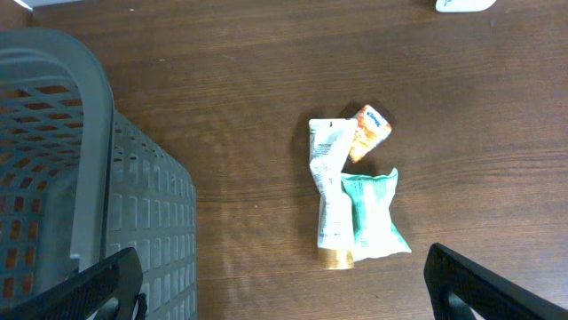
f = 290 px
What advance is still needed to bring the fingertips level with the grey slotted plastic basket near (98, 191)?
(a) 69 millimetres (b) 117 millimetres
(a) 69 millimetres
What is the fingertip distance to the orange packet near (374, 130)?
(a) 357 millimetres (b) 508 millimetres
(a) 357 millimetres
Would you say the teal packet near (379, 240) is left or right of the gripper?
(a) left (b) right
(b) right
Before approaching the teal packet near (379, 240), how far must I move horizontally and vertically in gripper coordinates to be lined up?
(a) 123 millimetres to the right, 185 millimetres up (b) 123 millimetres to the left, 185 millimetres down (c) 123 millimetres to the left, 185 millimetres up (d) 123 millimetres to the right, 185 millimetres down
(d) 123 millimetres to the right, 185 millimetres down
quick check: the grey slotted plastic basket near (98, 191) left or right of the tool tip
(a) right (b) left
(b) left
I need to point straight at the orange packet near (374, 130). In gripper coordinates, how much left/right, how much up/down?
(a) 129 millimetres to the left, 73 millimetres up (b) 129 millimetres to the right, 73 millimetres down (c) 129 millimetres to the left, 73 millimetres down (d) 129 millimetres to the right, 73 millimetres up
(b) 129 millimetres to the right, 73 millimetres down
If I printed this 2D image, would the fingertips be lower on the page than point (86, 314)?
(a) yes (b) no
(b) no
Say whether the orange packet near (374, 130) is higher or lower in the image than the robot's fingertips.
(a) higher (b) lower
(a) higher
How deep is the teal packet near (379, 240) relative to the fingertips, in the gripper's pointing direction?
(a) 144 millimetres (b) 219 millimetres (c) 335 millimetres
(b) 219 millimetres
